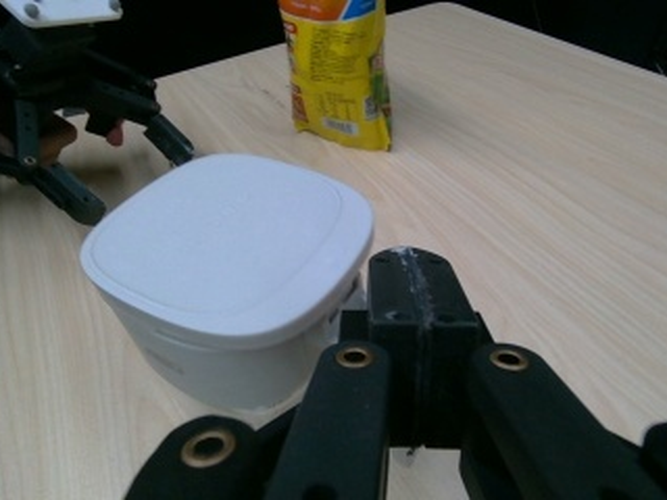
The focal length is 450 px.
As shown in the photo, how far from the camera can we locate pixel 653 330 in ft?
0.755

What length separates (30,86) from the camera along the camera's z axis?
27.9 cm

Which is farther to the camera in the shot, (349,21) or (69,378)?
(349,21)

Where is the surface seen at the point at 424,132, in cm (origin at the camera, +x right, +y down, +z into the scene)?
(8.0, -10.4, 39.5)

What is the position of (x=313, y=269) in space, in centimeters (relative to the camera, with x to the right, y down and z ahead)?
(-0.5, 0.5, 12.5)

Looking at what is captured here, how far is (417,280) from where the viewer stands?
93mm

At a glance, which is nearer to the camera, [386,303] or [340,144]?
[386,303]

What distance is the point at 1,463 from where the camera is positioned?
0.218 m

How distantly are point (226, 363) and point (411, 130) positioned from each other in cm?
31.9

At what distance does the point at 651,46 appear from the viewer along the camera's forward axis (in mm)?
1138

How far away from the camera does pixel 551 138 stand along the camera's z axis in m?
0.371

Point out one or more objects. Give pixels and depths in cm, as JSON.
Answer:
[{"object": "lid", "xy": [226, 244], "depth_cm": 14.3}]

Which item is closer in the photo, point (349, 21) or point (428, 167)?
point (349, 21)

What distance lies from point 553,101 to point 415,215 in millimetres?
216

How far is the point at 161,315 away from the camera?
124mm

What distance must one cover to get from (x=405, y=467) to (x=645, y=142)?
1.086 ft

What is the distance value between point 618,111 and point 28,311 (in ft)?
1.588

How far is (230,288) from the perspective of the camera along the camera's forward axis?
0.425 ft
